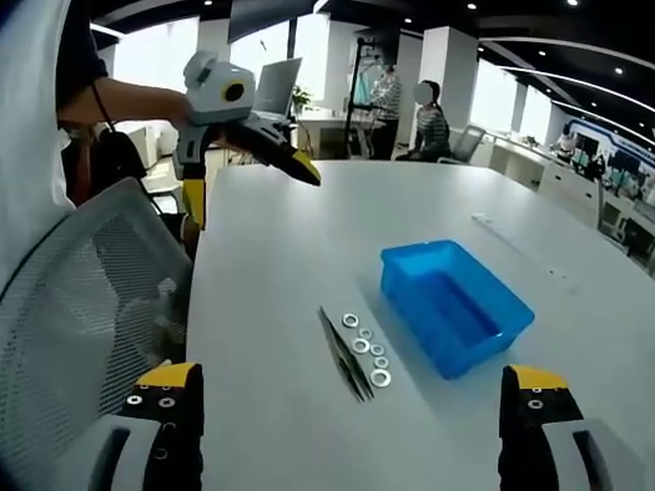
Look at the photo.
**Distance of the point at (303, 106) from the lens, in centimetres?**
297.8 centimetres

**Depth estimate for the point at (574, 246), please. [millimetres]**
473 millimetres

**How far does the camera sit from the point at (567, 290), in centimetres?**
32.4 centimetres

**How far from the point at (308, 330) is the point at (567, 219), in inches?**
37.3 inches

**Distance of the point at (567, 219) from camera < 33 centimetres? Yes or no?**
no

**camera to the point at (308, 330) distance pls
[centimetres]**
27.2 centimetres

